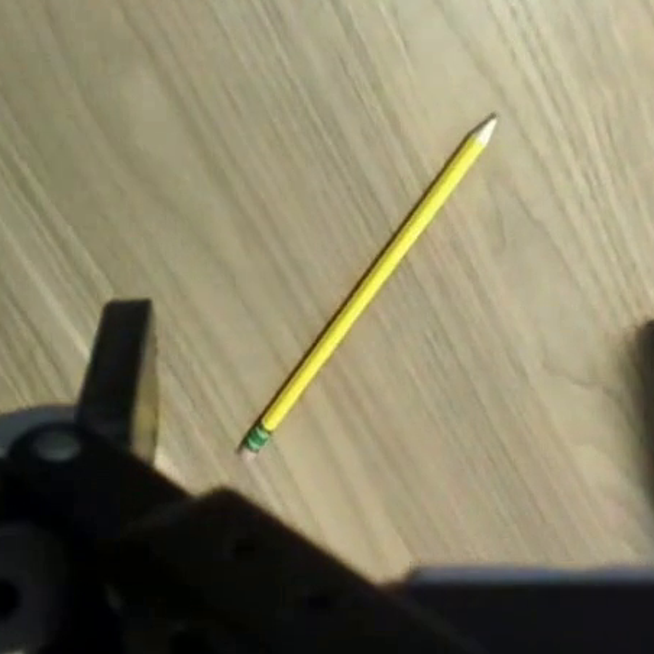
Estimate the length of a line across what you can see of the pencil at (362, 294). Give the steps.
True size ≈ 18.8 cm
Edge pixels: (242, 457), (494, 117)
Apparent size = √((494 − 242)² + (457 − 117)²) = 423 px
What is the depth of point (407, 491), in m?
0.496
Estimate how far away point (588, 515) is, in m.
0.505
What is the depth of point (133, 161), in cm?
42.5
